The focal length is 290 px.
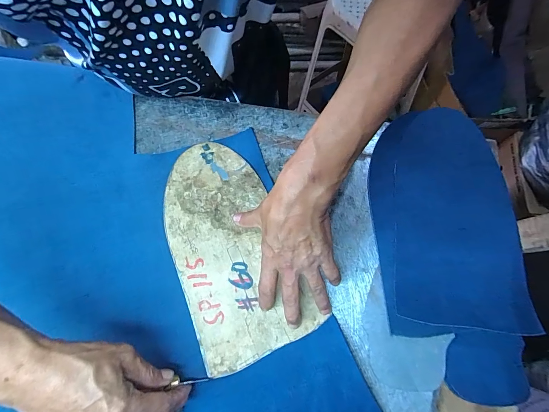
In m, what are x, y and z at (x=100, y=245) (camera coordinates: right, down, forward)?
(-0.227, 0.051, 0.396)

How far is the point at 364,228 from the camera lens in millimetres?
387

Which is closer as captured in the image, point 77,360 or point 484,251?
point 77,360

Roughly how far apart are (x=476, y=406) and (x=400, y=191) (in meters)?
0.258

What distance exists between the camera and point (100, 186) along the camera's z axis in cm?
41.8

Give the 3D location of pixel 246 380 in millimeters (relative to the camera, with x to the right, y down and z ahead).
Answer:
(-31, 201, 349)

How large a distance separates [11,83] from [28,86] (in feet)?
0.083

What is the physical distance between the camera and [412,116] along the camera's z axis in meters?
0.402

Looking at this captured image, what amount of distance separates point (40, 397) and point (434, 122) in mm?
512

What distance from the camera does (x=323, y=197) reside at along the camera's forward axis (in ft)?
0.907

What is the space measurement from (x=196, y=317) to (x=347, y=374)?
0.615ft

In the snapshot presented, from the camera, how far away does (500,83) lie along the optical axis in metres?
1.204

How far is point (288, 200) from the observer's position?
0.281 meters

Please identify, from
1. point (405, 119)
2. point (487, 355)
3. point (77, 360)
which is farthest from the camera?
point (405, 119)

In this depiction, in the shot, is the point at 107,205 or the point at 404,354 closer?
the point at 404,354

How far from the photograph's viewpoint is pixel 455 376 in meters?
0.325

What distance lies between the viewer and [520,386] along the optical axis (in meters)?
0.314

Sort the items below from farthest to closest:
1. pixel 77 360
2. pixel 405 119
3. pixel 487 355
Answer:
pixel 405 119 > pixel 487 355 > pixel 77 360

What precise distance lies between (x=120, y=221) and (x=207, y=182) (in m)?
0.125

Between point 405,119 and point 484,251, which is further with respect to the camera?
point 405,119

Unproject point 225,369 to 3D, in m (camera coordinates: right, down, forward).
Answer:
(-0.057, 0.189, 0.350)

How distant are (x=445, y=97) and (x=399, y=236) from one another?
0.952 meters

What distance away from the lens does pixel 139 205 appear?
0.401 meters
